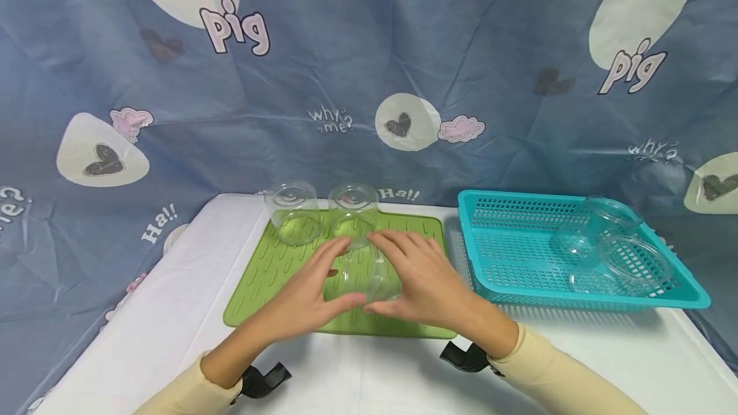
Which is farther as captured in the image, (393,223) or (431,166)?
(393,223)

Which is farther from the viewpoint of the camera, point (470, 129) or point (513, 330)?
point (470, 129)

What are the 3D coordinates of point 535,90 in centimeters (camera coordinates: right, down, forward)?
(25.2, -20.5, 43.5)

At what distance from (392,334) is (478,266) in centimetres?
22.9

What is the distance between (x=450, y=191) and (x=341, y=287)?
35.1 cm

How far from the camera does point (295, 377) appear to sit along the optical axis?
0.404m

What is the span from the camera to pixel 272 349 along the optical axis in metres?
0.431

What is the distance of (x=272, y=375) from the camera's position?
33.3 centimetres

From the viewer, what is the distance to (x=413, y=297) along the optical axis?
0.309 m

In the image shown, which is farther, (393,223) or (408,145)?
(393,223)

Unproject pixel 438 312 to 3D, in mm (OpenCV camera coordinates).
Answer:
(69, 128, 301)

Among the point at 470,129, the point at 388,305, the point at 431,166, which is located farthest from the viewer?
the point at 431,166

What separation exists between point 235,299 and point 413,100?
49.7 cm

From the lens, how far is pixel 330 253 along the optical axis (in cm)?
34.2

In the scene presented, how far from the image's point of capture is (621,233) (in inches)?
22.62

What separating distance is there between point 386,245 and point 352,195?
0.238 m

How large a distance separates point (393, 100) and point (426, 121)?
7.4 centimetres

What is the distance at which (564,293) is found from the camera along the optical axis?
0.521 meters

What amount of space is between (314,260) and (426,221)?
0.374 metres

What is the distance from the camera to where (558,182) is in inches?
24.26

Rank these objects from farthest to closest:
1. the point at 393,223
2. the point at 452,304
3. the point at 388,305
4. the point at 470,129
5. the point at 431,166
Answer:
the point at 393,223 > the point at 431,166 > the point at 470,129 > the point at 388,305 > the point at 452,304

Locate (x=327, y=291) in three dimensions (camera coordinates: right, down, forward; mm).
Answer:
(-88, 170, 503)

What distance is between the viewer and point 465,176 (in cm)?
61.2
